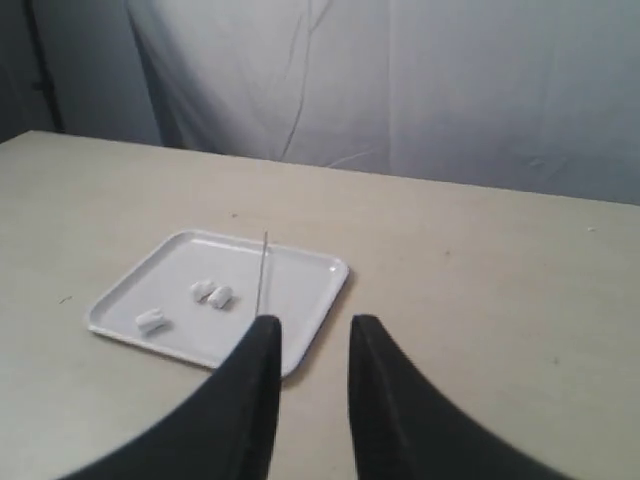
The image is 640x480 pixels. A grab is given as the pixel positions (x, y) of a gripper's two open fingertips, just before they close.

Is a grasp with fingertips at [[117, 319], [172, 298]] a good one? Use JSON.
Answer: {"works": false, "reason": "misses"}

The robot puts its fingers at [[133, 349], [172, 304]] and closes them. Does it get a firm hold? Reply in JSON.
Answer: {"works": true}

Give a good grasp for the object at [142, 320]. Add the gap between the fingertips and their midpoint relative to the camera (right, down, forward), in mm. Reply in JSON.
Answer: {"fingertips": [[123, 337], [180, 314]], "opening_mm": 61, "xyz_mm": [-180, 115, 536]}

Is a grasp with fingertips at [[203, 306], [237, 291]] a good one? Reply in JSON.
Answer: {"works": true}

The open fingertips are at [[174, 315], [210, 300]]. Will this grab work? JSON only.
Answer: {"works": false, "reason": "finger_hits_object"}

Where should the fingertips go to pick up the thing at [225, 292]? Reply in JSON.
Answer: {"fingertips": [[198, 313], [242, 286]]}

